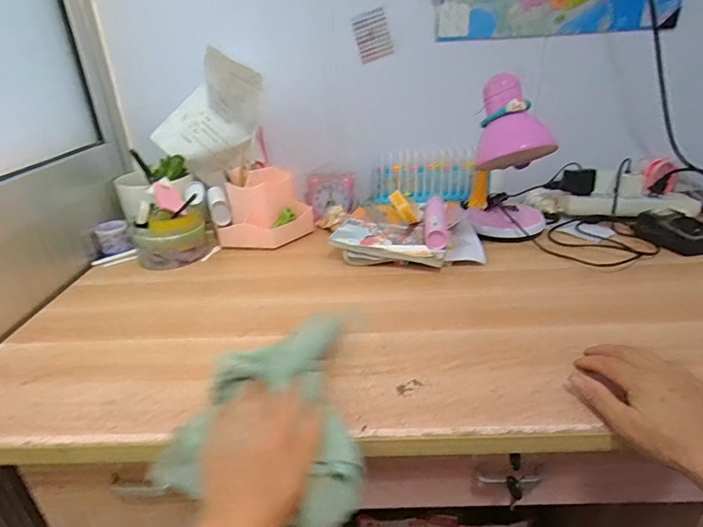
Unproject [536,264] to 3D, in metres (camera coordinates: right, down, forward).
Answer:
(0.288, 0.002, 0.681)

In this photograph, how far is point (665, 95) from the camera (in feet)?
2.44

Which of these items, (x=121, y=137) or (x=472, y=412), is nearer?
(x=472, y=412)

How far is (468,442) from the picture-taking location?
0.40 meters

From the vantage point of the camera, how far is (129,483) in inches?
18.56

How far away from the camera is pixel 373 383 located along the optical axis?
45.7 centimetres

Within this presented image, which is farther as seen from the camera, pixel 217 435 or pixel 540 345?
pixel 540 345

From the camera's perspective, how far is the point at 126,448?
401 millimetres

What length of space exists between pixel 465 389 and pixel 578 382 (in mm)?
104

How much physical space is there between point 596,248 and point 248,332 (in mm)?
560

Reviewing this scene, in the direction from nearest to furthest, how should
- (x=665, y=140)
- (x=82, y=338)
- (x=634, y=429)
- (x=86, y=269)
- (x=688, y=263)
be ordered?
(x=634, y=429)
(x=82, y=338)
(x=688, y=263)
(x=86, y=269)
(x=665, y=140)

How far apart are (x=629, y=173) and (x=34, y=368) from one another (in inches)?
38.25

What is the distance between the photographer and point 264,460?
0.35 metres

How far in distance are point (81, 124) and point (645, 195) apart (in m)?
1.02

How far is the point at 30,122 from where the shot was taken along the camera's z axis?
0.65 m

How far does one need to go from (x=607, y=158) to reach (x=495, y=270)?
1.628ft

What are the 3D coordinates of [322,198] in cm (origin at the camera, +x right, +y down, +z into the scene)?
(-5.9, -12.9, 87.6)

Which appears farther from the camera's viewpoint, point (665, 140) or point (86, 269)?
point (665, 140)

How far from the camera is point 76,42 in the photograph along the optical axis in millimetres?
742

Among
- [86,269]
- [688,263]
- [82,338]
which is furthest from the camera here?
[86,269]

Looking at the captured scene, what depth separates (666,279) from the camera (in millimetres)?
610

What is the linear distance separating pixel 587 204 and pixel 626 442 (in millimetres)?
543

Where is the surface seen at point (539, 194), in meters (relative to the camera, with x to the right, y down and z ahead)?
(0.363, -0.132, 0.845)
